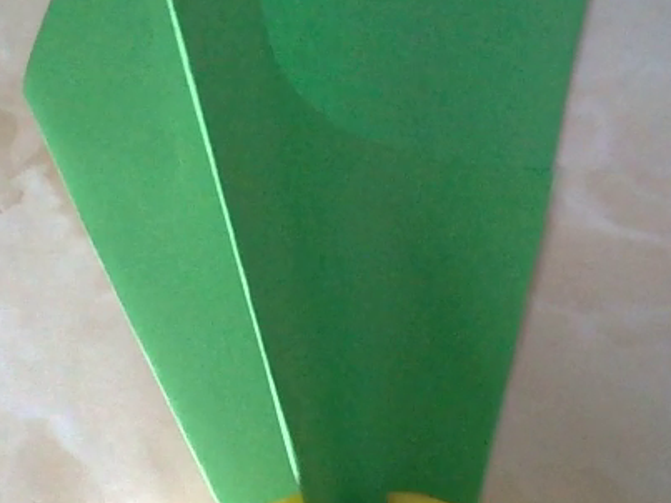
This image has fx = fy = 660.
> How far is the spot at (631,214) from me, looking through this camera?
92 mm.
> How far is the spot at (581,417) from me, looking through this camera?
89 mm.
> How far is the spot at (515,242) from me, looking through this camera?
96 mm.
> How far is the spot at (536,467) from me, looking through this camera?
90 mm.
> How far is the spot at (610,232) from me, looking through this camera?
93 mm.
